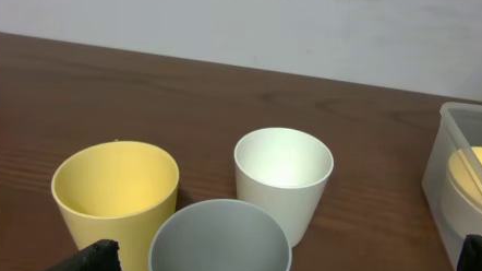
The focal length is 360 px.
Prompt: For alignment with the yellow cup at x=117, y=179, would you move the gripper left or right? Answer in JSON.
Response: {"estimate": "left"}

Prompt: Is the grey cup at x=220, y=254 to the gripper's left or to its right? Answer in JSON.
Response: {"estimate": "left"}

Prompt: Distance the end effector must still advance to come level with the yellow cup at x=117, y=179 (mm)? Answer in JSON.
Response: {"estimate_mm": 154}

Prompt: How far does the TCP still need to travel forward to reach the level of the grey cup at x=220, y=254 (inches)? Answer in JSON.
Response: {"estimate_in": 4.3}

